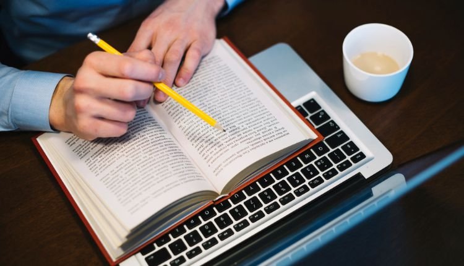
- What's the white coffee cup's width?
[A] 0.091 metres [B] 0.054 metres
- A
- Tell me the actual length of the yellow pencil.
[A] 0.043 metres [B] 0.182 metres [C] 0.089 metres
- B
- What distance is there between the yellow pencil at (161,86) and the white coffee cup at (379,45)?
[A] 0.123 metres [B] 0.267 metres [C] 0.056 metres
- B
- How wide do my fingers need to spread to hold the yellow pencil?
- 0.007 metres
